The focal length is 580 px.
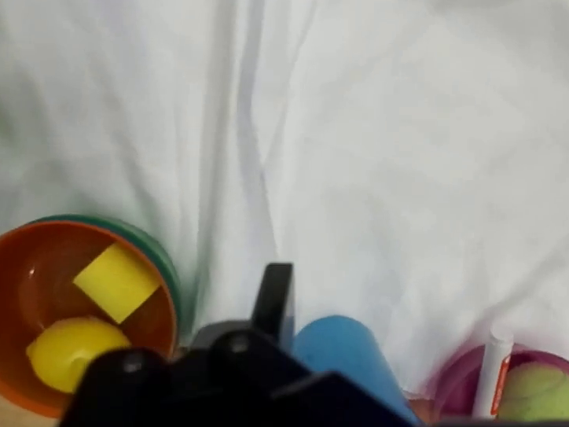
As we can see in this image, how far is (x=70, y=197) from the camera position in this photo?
0.378m

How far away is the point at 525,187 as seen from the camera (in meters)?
0.397

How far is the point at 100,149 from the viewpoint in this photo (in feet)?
1.227

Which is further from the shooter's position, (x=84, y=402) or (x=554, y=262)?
(x=554, y=262)

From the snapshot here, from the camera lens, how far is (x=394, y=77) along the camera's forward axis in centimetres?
38.7

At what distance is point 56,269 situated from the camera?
0.372 metres

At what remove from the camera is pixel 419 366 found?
16.21 inches

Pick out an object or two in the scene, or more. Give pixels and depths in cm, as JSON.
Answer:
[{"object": "orange bowl", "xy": [15, 282], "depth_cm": 36.0}, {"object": "yellow-green ball", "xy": [545, 395], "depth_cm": 36.9}, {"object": "pink bowl", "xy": [458, 391], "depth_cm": 40.6}, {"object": "lemon", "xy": [70, 353], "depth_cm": 33.6}, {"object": "white marker", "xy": [493, 371], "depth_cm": 39.7}, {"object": "yellow block", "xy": [117, 282], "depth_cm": 33.3}]

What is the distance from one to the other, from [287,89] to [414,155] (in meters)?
0.098

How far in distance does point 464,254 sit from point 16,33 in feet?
1.047

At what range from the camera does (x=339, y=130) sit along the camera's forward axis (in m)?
0.390

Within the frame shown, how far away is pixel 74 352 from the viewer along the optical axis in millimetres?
336

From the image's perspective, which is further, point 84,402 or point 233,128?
point 233,128

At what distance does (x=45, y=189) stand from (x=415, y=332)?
0.865 feet

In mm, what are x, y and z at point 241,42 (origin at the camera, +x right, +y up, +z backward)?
(-26, 109, -376)

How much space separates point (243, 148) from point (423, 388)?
218 millimetres

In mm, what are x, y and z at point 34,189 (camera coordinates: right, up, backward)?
(-153, 15, -377)

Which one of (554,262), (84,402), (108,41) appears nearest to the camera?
(84,402)
